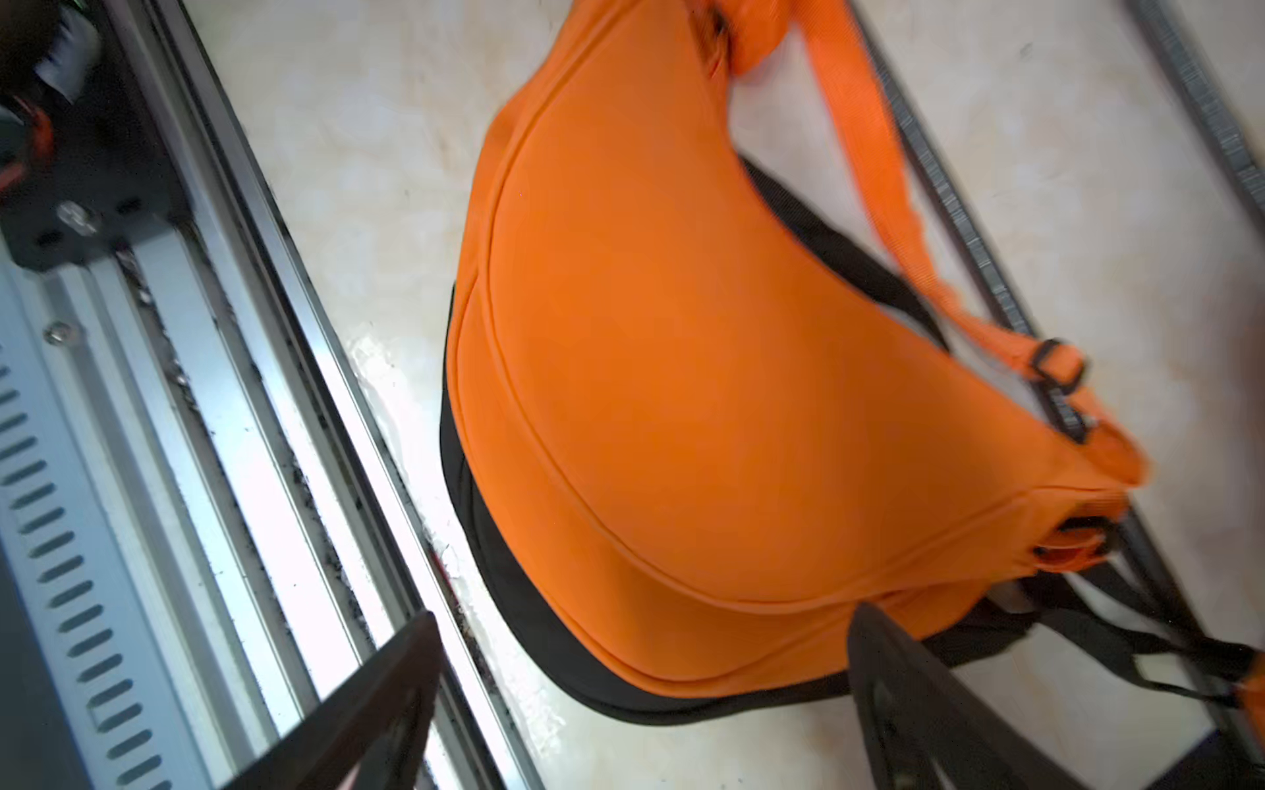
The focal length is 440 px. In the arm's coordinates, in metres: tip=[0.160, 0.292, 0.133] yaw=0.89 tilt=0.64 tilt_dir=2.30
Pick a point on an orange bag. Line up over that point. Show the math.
Orange bag: at (740, 462)
Spot straight below the gripper: (614, 562)
Offset right in the image ~ 0.050 m
Offset up in the image ~ 0.037 m
Image right, in the arm's axes = (cos(yaw), sin(yaw)) = (cos(0.89), sin(0.89)) = (0.629, 0.777)
Image up, in the arm's axes = (-sin(yaw), cos(yaw)) = (-0.777, 0.629)
Move = offset right * image right + offset up * image up = 0.050 * (0.629, 0.777) + 0.037 * (-0.777, 0.629) = (0.003, 0.062) m
Goal = tip + move = (0.160, 0.292) + (0.003, 0.062) = (0.163, 0.354) m
Distance to move = sqrt(0.003**2 + 0.062**2) = 0.062 m
Already lined up (within 0.02 m)? 0.062 >= 0.02, so no
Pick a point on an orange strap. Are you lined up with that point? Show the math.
Orange strap: at (854, 119)
Spot straight below the gripper: (614, 562)
Offset right in the image ~ 0.130 m
Offset up in the image ~ 0.212 m
Image right, in the arm's axes = (cos(yaw), sin(yaw)) = (cos(0.89), sin(0.89)) = (0.629, 0.777)
Image up, in the arm's axes = (-sin(yaw), cos(yaw)) = (-0.777, 0.629)
Move = offset right * image right + offset up * image up = 0.130 * (0.629, 0.777) + 0.212 * (-0.777, 0.629) = (-0.083, 0.234) m
Goal = tip + move = (0.160, 0.292) + (-0.083, 0.234) = (0.077, 0.526) m
Distance to move = sqrt((-0.083)**2 + 0.234**2) = 0.248 m
Lined up (within 0.02 m)? 0.248 >= 0.02, so no
